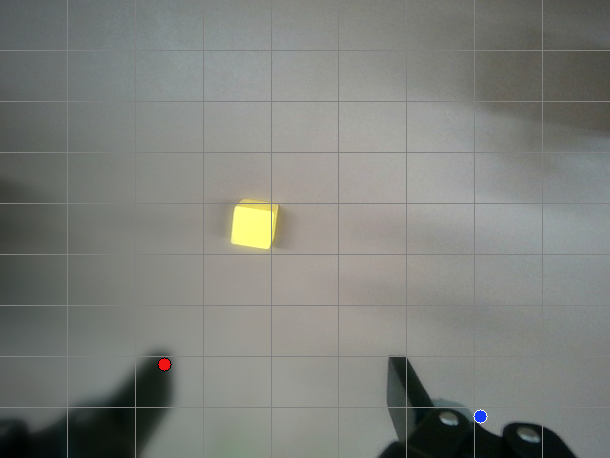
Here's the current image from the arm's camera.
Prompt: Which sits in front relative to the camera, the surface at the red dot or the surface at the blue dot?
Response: the surface at the red dot

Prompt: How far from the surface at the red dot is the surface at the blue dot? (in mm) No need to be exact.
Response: 598 millimetres

